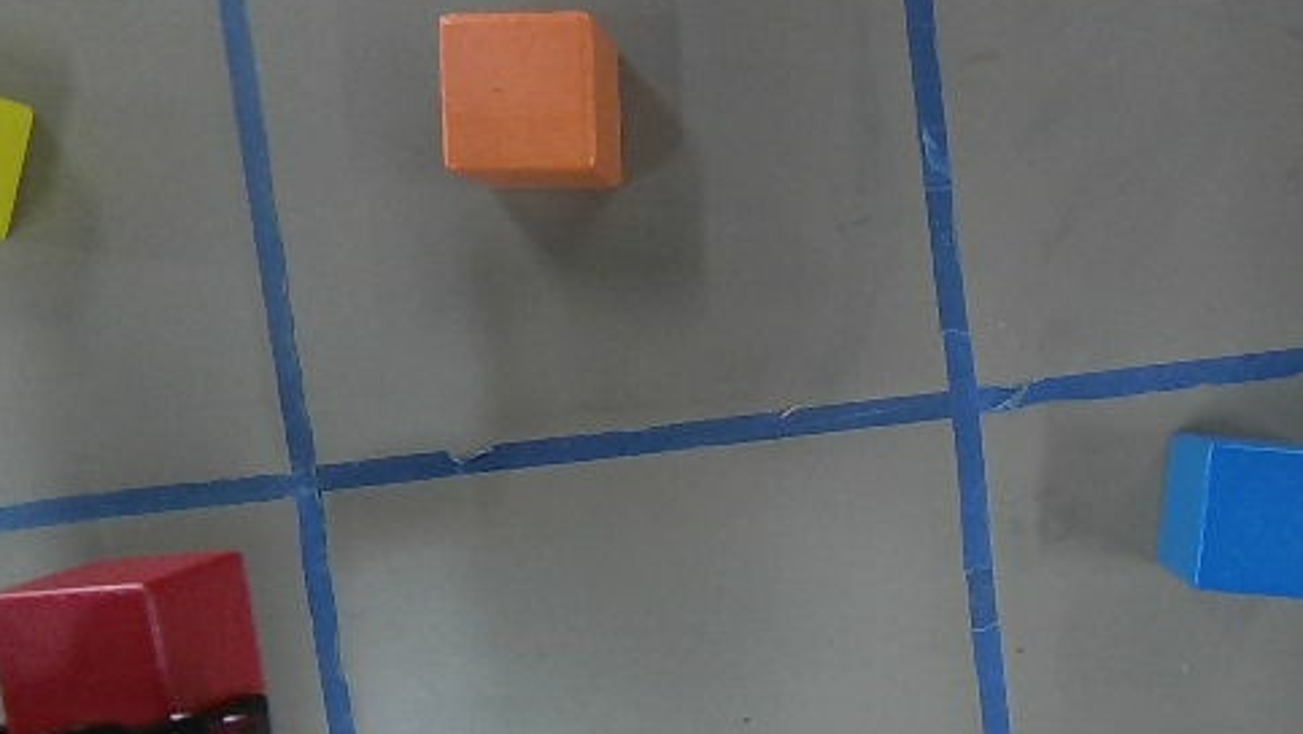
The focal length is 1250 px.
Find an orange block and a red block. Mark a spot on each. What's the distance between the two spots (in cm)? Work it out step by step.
Orange block: pixel (527, 76), depth ≈ 39.8 cm
Red block: pixel (130, 643), depth ≈ 33.1 cm
Gap across the image ≈ 19.4 cm
Depth gap = 39.8 - 33.1 = 6.7 cm
Total distance = √(gap across the image² + depth gap²) = √(19.4² + 6.7²) = 20.5 cm
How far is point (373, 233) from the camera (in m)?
0.454
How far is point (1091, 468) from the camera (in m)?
0.458
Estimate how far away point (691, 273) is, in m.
0.453
